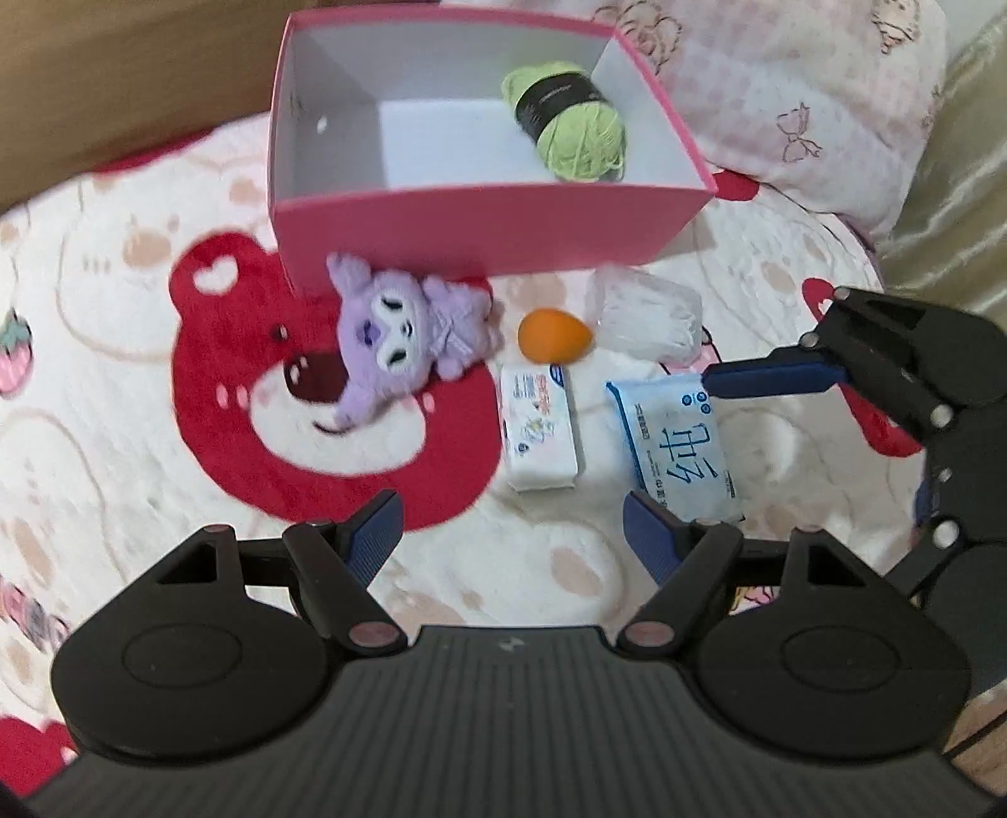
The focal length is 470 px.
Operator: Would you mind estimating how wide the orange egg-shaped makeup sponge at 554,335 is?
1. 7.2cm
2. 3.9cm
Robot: 2
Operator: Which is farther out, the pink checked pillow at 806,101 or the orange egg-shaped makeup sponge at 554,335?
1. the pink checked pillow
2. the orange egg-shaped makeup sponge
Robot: 1
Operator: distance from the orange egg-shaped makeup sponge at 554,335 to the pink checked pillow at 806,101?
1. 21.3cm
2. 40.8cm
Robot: 2
